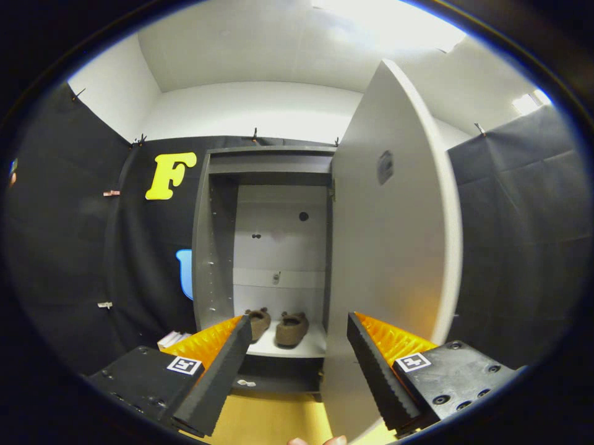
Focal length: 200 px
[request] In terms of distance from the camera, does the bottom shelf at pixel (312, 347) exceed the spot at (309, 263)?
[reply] No
